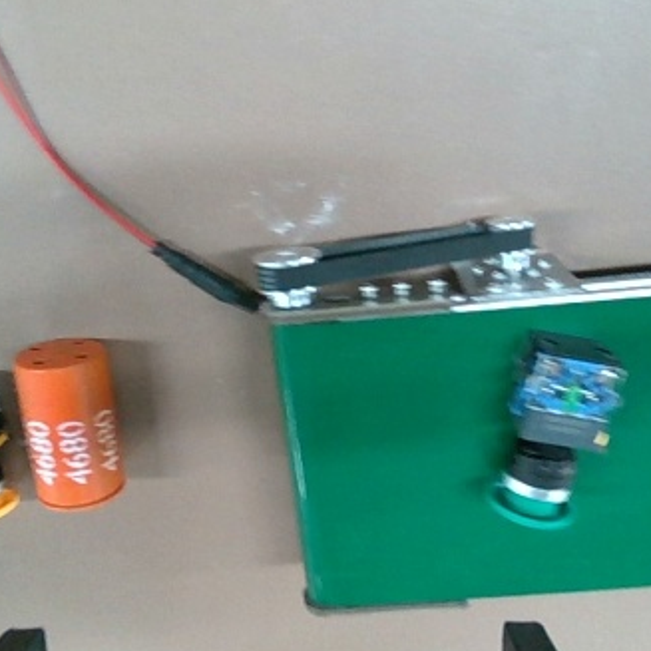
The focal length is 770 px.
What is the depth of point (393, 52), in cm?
35.0
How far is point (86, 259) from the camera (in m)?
0.391
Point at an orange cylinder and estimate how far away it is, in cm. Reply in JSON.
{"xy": [64, 373], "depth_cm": 36.9}
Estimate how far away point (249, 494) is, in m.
0.439
